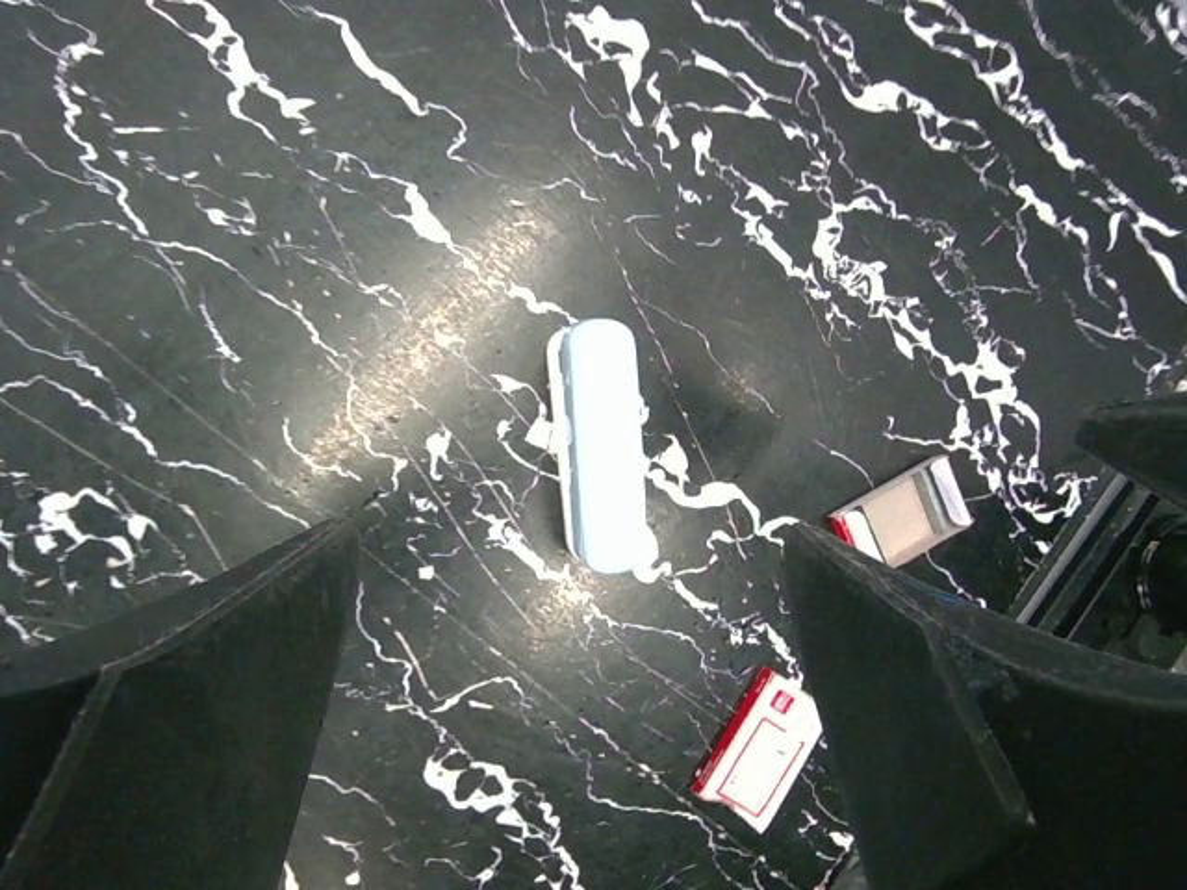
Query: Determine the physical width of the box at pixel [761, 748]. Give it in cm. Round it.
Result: It measures about 4 centimetres.
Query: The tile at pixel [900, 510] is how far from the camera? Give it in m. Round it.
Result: Roughly 0.37 metres from the viewpoint.
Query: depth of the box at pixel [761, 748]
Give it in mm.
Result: Its depth is about 344 millimetres.
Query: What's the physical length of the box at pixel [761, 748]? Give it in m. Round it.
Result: Roughly 0.07 metres at its longest.
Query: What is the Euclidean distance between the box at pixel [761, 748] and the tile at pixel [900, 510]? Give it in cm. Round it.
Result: I'd say 14 centimetres.
